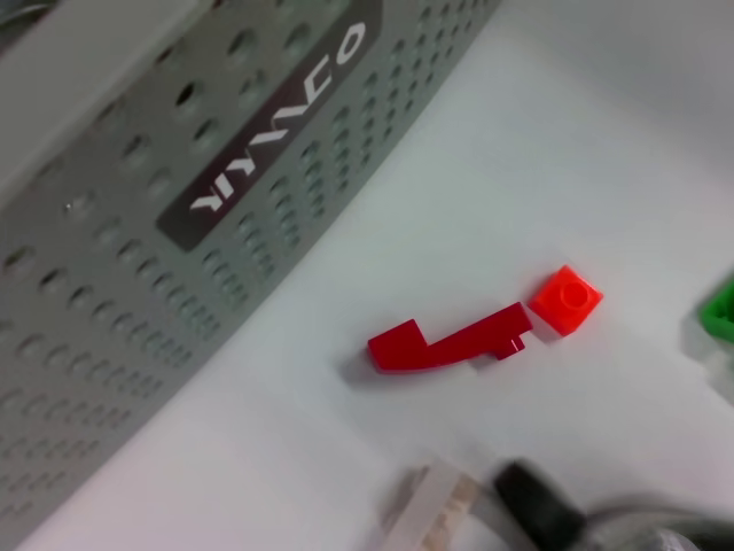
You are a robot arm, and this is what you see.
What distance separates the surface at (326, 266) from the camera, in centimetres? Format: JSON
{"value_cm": 22.5}

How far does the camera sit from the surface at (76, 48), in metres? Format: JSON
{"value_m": 0.066}

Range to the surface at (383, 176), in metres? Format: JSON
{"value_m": 0.233}

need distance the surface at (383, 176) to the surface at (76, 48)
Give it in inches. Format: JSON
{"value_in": 6.7}

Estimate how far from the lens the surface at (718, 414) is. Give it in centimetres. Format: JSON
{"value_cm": 21.8}

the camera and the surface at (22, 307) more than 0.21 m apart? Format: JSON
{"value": false}

